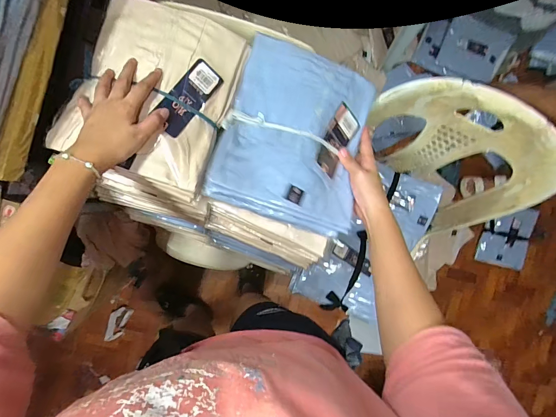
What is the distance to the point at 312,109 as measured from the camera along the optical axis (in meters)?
0.459

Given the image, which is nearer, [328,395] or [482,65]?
[328,395]

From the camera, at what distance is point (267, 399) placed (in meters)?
0.221

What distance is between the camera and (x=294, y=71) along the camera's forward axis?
1.531 feet

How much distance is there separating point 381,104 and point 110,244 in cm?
70.7

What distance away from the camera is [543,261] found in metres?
1.406

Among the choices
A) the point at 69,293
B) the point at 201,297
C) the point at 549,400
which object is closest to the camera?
the point at 69,293

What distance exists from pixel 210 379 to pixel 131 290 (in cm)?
117.3

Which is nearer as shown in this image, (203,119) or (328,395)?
(328,395)

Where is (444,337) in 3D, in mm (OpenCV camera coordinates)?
(167, 130, 319)

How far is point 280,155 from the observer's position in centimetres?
43.3

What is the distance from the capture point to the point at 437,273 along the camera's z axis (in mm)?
1376

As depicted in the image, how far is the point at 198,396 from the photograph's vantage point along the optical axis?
0.230 m

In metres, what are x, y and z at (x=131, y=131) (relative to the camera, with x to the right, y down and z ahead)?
(-0.182, -0.095, 0.379)

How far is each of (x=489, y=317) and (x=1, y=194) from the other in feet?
5.617

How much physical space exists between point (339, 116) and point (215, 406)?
410 mm

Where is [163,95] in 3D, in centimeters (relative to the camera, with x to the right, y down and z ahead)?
(-15.8, -15.6, 42.4)

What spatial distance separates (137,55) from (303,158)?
0.272 meters

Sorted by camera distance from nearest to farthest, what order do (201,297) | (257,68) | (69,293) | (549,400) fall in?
(257,68) < (69,293) < (201,297) < (549,400)

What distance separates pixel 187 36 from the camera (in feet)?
1.456

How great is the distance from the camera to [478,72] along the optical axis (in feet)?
4.390

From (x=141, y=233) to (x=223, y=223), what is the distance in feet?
1.228

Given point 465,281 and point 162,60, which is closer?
point 162,60
